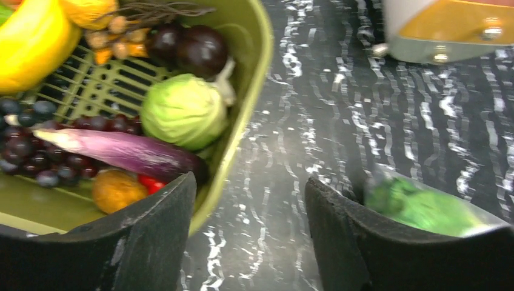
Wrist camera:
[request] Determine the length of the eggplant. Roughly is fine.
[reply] About 14 centimeters.
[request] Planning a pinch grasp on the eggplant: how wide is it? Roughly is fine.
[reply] About 4 centimeters.
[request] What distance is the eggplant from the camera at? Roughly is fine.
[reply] About 26 centimeters.
